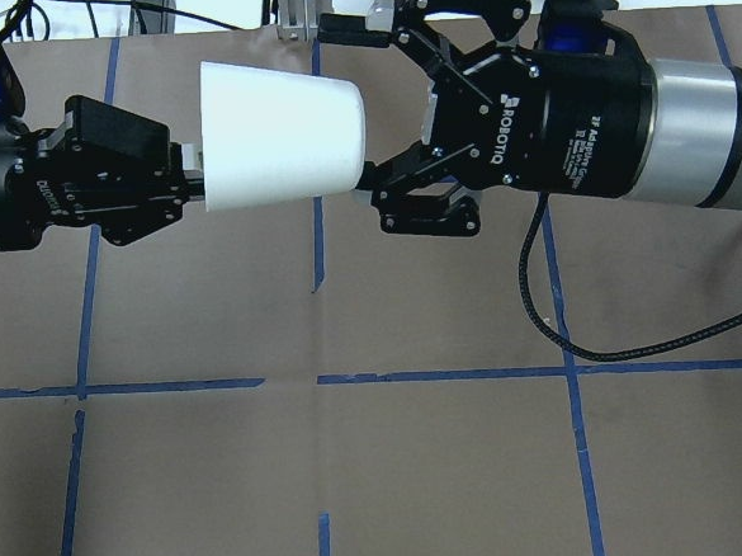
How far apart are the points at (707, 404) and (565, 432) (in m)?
0.141
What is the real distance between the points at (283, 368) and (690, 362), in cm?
40.1
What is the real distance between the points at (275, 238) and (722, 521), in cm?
52.1
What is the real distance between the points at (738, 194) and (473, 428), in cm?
41.3
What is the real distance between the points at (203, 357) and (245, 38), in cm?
43.4
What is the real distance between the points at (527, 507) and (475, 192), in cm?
39.3
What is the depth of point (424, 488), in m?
0.834
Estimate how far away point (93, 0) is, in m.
1.199
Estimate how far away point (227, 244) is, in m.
0.956
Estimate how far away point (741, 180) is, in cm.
46.5
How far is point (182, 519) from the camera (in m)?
0.833
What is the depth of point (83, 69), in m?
1.076
